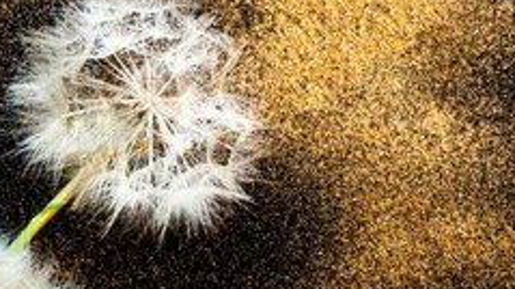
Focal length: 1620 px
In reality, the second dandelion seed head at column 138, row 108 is 6.9 centimeters wide.
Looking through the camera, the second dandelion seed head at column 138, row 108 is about 43.0 centimeters away.
